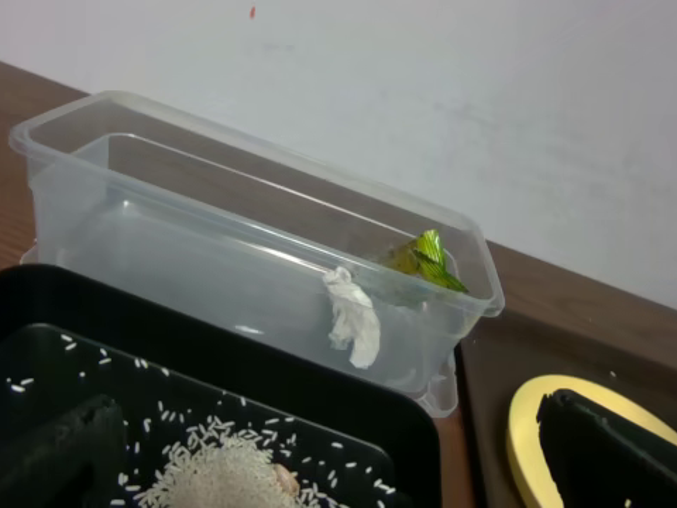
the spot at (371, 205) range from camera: 382 mm.
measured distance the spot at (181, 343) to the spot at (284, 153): 179 mm.
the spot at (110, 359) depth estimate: 274 mm.
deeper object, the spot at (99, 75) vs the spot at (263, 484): The spot at (99, 75).
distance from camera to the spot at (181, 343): 275 mm.
